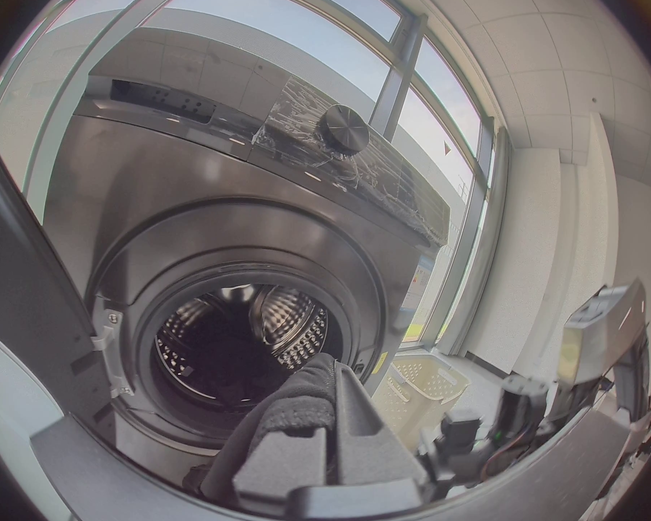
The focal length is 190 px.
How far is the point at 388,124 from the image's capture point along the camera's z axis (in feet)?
2.641

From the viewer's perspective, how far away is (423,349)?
1.689 metres

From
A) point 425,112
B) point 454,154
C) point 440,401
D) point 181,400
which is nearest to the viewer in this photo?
point 181,400

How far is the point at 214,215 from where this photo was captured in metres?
0.156

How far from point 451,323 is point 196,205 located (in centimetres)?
225.3

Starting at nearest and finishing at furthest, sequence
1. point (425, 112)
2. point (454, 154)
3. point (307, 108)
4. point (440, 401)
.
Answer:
1. point (307, 108)
2. point (440, 401)
3. point (425, 112)
4. point (454, 154)

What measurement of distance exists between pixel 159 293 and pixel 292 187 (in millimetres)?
170

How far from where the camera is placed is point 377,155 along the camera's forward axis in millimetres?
217

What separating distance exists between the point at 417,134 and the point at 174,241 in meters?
1.500

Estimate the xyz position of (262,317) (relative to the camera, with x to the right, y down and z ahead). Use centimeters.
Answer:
(-17.8, 16.0, 50.4)

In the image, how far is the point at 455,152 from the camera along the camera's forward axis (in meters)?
1.371

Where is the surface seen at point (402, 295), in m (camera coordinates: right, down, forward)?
(0.134, 0.060, 0.312)

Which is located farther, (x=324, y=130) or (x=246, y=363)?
(x=246, y=363)

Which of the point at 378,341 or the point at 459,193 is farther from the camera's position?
the point at 459,193

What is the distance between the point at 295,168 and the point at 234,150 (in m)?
0.060

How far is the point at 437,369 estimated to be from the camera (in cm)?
72.7

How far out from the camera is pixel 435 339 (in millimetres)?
1729

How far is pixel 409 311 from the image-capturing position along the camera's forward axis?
33.9cm

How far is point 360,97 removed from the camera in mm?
850

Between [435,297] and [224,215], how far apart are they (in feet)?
6.534

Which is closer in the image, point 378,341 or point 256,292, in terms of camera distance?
point 378,341

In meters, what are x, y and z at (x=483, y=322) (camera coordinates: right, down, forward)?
(1.768, 0.677, 1.643)

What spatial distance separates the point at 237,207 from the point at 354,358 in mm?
299
